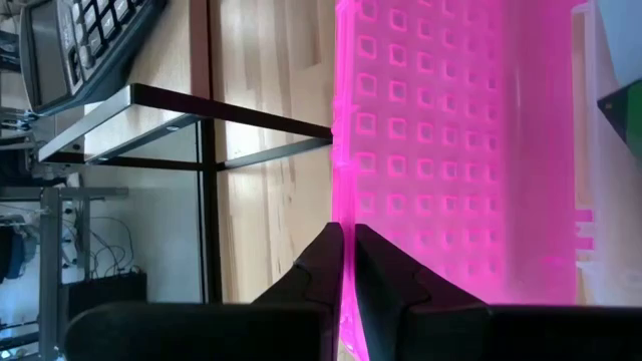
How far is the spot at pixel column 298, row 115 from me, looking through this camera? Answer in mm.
335 mm

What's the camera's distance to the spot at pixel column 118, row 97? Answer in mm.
168 mm

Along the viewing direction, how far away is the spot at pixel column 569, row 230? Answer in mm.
190 mm

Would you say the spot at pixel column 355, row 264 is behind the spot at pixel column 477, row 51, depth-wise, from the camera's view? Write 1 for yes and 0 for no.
0

